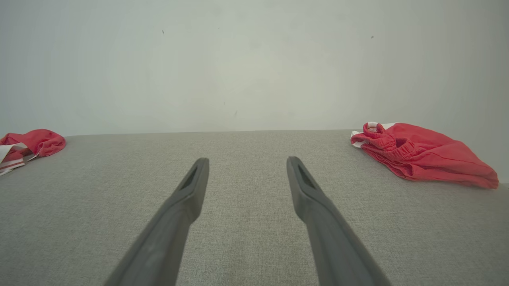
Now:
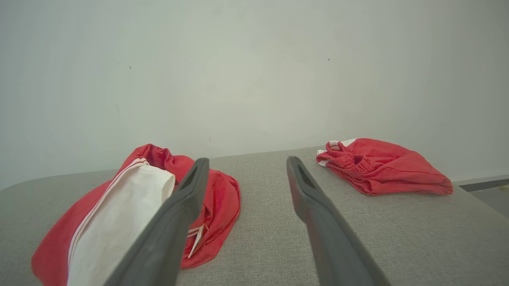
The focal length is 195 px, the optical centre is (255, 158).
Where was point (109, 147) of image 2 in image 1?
[137, 112]
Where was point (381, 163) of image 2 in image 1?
[424, 149]
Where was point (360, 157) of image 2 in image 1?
[403, 140]
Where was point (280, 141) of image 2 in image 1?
[307, 121]
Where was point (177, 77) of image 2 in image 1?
[209, 44]
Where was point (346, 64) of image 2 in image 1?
[391, 44]
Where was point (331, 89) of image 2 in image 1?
[370, 70]
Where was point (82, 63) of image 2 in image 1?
[117, 24]
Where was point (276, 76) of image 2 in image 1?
[313, 51]
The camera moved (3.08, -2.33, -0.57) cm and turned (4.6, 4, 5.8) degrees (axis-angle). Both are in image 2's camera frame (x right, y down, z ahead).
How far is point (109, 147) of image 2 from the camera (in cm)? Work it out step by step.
Same point in image 1: (137, 112)
Lens distortion: small
With the camera's turn undone = (137, 112) rotated by (-4.6, -4, -5.8) degrees = (116, 140)
Disparity in x = 116 - 109 = 7 px, too small to triangulate
Estimated depth: about 64.4 cm
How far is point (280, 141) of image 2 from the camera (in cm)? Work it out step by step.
Same point in image 1: (307, 121)
Lens distortion: small
With the camera's turn undone = (307, 121) rotated by (-4.6, -4, -5.8) degrees = (289, 133)
Disparity in x = 289 - 280 = 9 px, too small to triangulate
Estimated depth: about 64.9 cm
